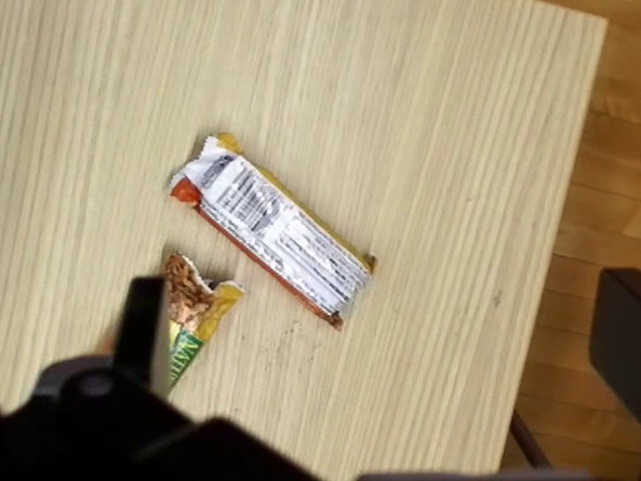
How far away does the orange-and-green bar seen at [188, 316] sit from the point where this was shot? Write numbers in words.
four hundred eleven millimetres
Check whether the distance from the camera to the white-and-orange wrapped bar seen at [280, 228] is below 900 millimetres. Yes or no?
yes
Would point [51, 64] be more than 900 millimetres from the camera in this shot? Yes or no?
no
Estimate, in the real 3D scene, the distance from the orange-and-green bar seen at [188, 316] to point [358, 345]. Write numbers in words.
one hundred nine millimetres
